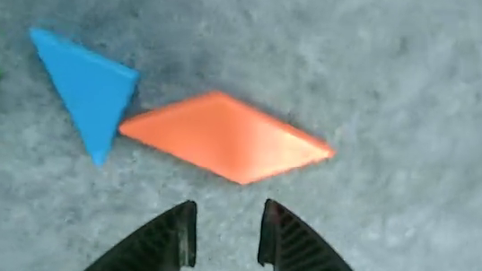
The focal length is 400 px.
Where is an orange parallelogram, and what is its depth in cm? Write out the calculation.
Location: (211, 129)
Edge pixels: (213, 172), (243, 102)
Size in the image = √((243 − 213)² + (172 − 102)²) = 76 px
Physical size ≈ 2.6 cm
Distance = focal length × physical size ÷ size in the image = 400 × 2.6 ÷ 76 = 13.7 cm
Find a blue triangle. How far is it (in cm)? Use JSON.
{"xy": [95, 86], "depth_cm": 12.8}
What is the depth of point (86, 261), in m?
0.157
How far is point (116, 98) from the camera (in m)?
0.130
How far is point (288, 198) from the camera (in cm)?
15.4
